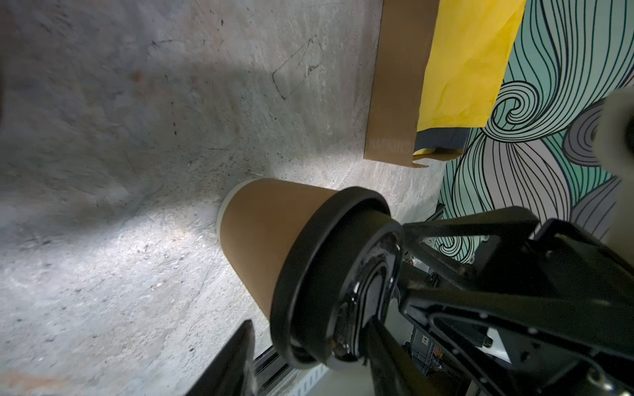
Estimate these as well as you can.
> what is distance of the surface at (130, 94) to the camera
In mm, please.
106
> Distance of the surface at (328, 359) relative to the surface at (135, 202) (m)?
0.120
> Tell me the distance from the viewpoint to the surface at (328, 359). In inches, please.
3.4
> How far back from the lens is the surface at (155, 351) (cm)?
14.7
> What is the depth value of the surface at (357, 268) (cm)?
8.8
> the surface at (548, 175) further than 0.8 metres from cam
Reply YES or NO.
NO
